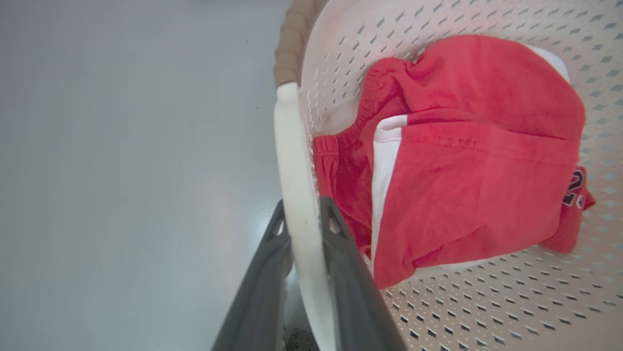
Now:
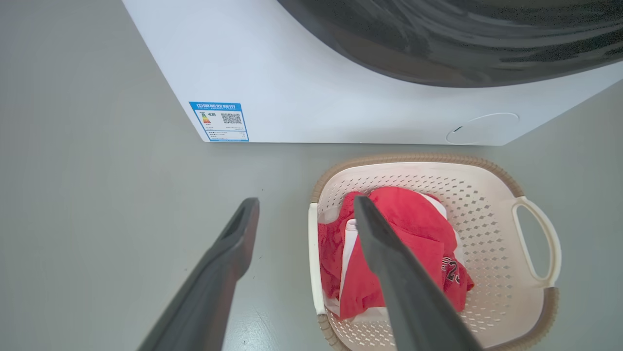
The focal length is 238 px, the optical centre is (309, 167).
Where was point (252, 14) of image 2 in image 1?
out of view
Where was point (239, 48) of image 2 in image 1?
out of view
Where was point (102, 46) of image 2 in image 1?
out of view
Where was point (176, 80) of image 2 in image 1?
out of view
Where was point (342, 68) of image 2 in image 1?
out of view
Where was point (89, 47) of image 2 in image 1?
out of view
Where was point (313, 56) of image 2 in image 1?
out of view
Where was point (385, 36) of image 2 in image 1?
out of view
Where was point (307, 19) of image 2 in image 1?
out of view
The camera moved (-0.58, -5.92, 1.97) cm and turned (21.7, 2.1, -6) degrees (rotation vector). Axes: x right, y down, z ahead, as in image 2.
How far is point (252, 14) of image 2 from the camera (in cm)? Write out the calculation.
In image 1: out of view, so can't triangulate
Estimated depth ≈ 20.0 cm
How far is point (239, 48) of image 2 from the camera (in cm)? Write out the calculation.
In image 1: out of view, so can't triangulate
Estimated depth ≈ 23.0 cm
